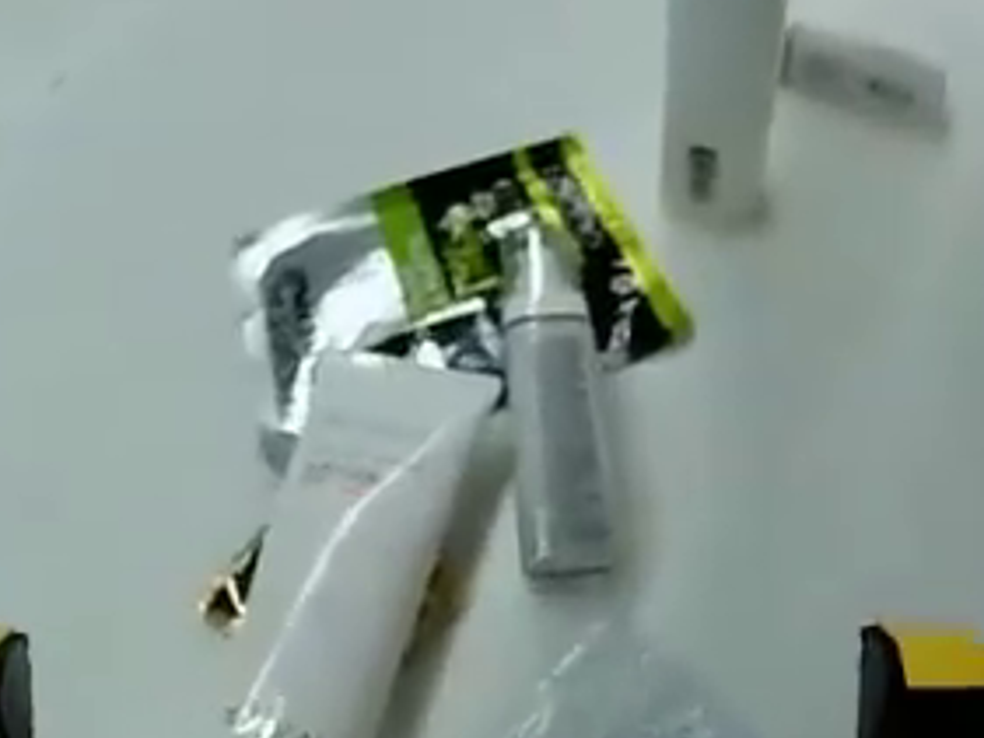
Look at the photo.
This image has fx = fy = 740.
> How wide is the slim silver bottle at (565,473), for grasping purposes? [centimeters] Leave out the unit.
2.7
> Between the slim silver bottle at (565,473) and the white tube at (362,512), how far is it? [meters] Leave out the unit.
0.059
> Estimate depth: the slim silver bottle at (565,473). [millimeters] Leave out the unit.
204
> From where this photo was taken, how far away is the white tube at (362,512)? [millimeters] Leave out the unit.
207
